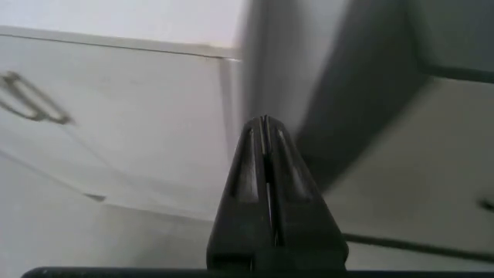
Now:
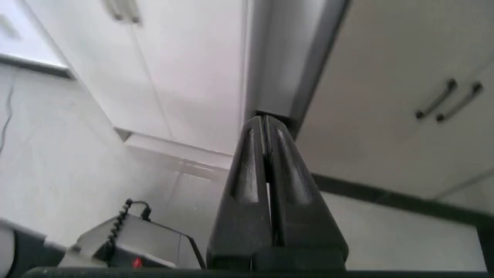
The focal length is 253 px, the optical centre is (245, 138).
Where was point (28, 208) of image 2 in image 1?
out of view
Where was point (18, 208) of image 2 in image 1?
out of view
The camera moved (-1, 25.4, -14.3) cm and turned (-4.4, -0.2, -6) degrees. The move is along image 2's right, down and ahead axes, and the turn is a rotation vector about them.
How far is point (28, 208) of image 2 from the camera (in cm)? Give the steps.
In image 1: out of view, so can't triangulate
Estimated depth ~ 98.9 cm
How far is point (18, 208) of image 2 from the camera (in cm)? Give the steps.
In image 1: out of view, so can't triangulate
Estimated depth ~ 98.9 cm
